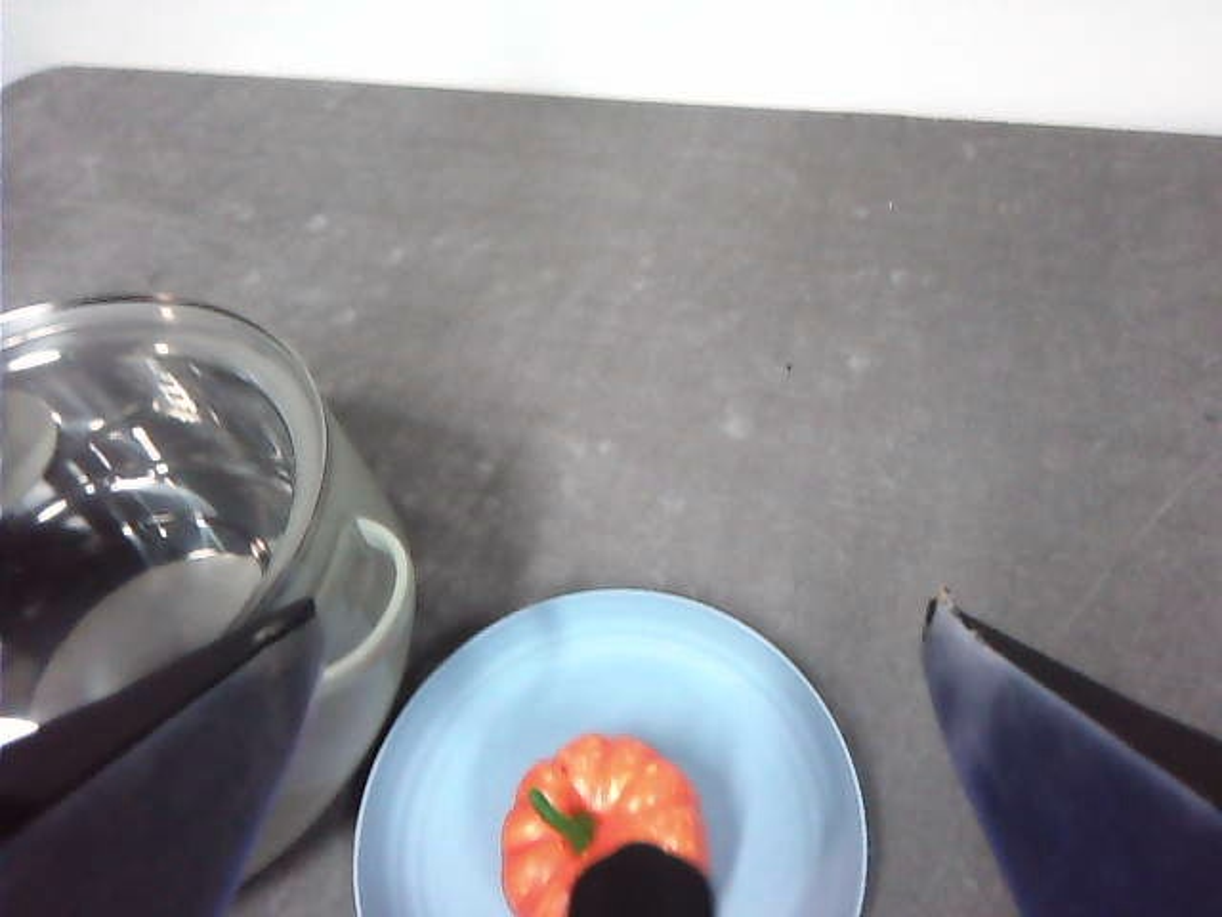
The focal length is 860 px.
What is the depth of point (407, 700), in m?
0.401
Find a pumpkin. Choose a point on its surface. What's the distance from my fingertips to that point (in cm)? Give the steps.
Where the fingertips would meet: pixel (625, 622), depth ≈ 13.4 cm
Pumpkin: pixel (606, 814), depth ≈ 30.9 cm
Forward = object depth − fingertip depth = 30.9 − 13.4 = 17.5 cm
Right of the fingertips ≈ -0.7 cm
Down from the fingertips ≈ 10.3 cm
Distance = √(forward² + right² + down²) = √(17.5² + (-0.7)² + 10.3²) = 20.3 cm
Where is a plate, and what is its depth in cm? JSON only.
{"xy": [766, 728], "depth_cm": 37.6}
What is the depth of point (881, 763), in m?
0.370
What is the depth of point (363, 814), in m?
0.348
